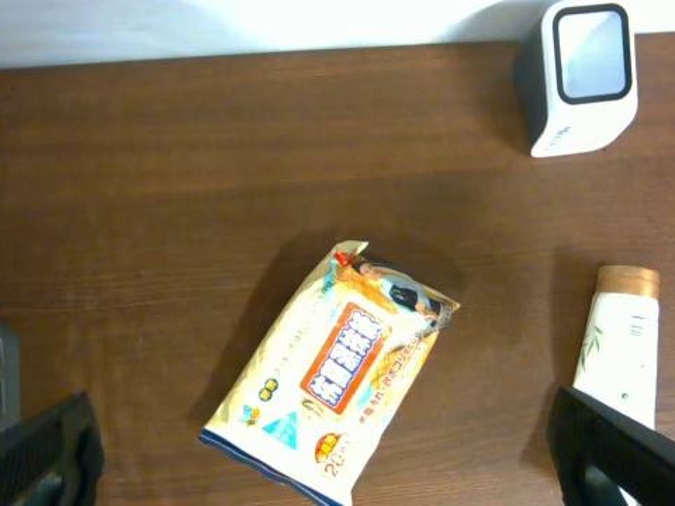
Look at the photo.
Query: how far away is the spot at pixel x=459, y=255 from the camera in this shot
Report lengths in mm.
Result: about 441 mm
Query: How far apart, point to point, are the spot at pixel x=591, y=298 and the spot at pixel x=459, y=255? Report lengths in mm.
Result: about 132 mm
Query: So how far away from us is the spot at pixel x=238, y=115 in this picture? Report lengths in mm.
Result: about 462 mm
